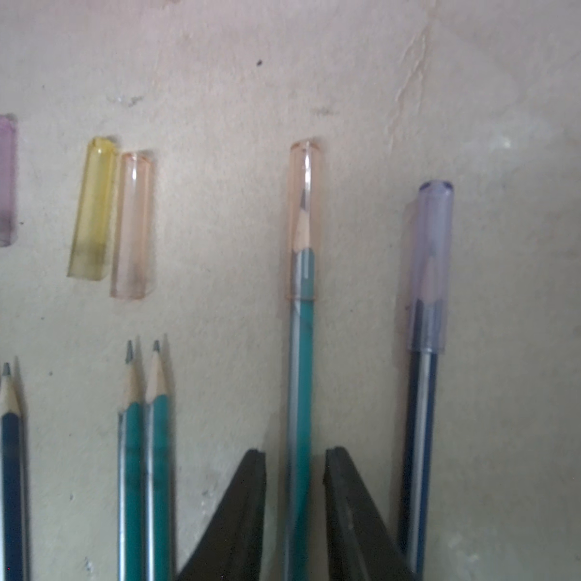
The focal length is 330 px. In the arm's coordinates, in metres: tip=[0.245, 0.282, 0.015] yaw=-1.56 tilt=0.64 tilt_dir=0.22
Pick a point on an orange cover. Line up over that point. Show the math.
Orange cover: pixel (304, 216)
Spot straight below the gripper: (298, 470)
Gap right in the image ≈ 0.002 m
Gap up in the image ≈ 0.075 m
Image right, in the arm's axes = (cos(yaw), sin(yaw)) = (cos(-1.56), sin(-1.56)) = (0.011, -1.000)
Image up, in the arm's axes = (-sin(yaw), cos(yaw)) = (1.000, 0.011)
Move = gap right × image right + gap up × image up = 0.002 × (0.011, -1.000) + 0.075 × (1.000, 0.011) = (0.075, -0.001) m
Goal = tip + move = (0.245, 0.282) + (0.075, -0.001) = (0.320, 0.281) m
Distance to move = √(0.075² + (-0.001)²) = 0.075 m
Lined up before moving (within 0.02 m)? 0.075 ≥ 0.02, so no
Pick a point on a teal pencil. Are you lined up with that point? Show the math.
Teal pencil: pixel (299, 377)
Spot straight below the gripper: (298, 470)
Gap right in the image ≈ 0.000 m
Gap up in the image ≈ 0.026 m
Image right, in the arm's axes = (cos(yaw), sin(yaw)) = (cos(-1.56), sin(-1.56)) = (0.011, -1.000)
Image up, in the arm's axes = (-sin(yaw), cos(yaw)) = (1.000, 0.011)
Move = gap right × image right + gap up × image up = 0.000 × (0.011, -1.000) + 0.026 × (1.000, 0.011) = (0.026, 0.000) m
Goal = tip + move = (0.245, 0.282) + (0.026, 0.000) = (0.271, 0.282) m
Distance to move = √(0.026² + 0.000²) = 0.026 m
Lined up (within 0.02 m)? 0.026 ≥ 0.02, so no
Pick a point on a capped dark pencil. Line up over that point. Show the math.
Capped dark pencil: pixel (420, 428)
Spot straight below the gripper: (298, 470)
Gap right in the image ≈ 0.035 m
Gap up in the image ≈ 0.013 m
Image right, in the arm's axes = (cos(yaw), sin(yaw)) = (cos(-1.56), sin(-1.56)) = (0.011, -1.000)
Image up, in the arm's axes = (-sin(yaw), cos(yaw)) = (1.000, 0.011)
Move = gap right × image right + gap up × image up = 0.035 × (0.011, -1.000) + 0.013 × (1.000, 0.011) = (0.013, -0.035) m
Goal = tip + move = (0.245, 0.282) + (0.013, -0.035) = (0.258, 0.247) m
Distance to move = √(0.013² + (-0.035)²) = 0.037 m
Lined up before moving (within 0.02 m)? 0.037 ≥ 0.02, so no
